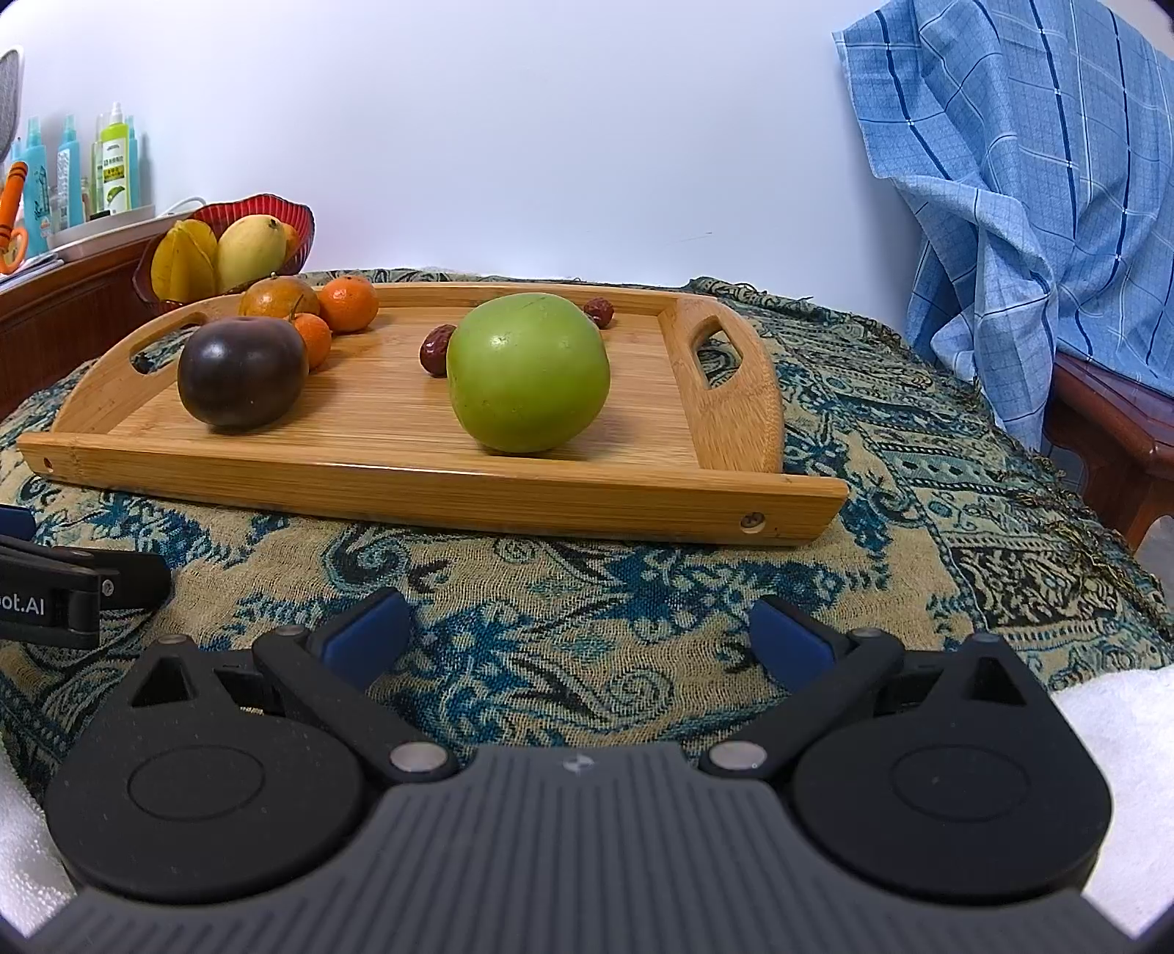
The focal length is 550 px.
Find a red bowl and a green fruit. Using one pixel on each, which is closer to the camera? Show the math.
Red bowl: pixel (221, 213), depth: about 52.5 cm
Green fruit: pixel (527, 359), depth: about 17.6 cm
Depths: 17.6 < 52.5
Answer: green fruit
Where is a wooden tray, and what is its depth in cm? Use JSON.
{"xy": [613, 488], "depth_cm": 16.6}
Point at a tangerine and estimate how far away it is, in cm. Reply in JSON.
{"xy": [348, 299], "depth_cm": 31.8}
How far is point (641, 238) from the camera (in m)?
0.653
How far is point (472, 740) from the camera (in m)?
0.121
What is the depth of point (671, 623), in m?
0.155
